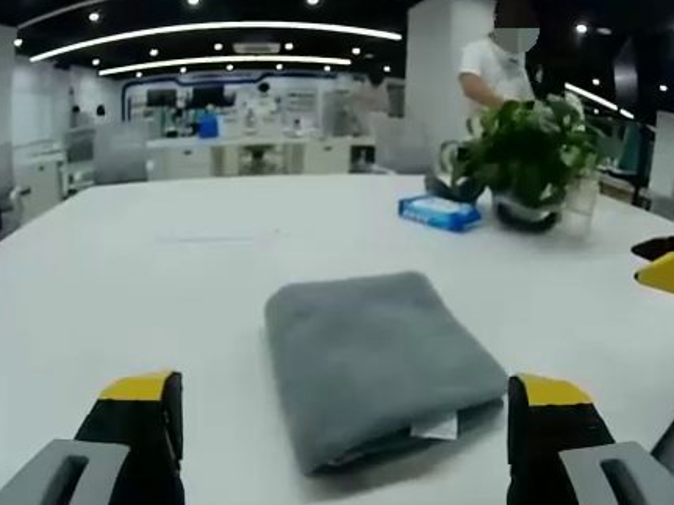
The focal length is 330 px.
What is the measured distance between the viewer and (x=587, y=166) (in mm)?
561

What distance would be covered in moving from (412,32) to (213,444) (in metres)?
4.785

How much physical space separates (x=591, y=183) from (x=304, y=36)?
5.768m

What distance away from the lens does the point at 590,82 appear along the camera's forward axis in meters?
3.728

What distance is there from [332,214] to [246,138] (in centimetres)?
264.4

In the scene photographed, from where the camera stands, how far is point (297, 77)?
5.292 m

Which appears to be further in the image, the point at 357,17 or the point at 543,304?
the point at 357,17

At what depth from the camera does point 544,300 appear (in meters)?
0.386

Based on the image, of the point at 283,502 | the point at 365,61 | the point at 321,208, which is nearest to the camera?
the point at 283,502

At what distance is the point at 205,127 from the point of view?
9.853ft

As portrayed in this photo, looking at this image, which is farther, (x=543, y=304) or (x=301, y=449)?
(x=543, y=304)

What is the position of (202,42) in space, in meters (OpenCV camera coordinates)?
(-2.401, -3.671, 4.670)

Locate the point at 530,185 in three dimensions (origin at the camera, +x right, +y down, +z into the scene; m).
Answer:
(0.389, -0.132, 0.576)

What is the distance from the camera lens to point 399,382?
0.216 m

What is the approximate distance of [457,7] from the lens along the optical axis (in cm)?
277.1

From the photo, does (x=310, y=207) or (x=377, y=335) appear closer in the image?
(x=377, y=335)

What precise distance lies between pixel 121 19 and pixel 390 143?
441.7 centimetres

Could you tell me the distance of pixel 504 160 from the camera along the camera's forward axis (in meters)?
0.629

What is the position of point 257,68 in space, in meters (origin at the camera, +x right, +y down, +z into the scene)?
(-1.441, -3.281, 5.168)

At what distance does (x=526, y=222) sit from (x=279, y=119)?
315.5 cm

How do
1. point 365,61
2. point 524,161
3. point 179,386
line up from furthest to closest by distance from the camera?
point 365,61 → point 524,161 → point 179,386

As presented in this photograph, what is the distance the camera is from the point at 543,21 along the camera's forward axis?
3006 mm

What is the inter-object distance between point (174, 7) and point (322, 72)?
2.899m
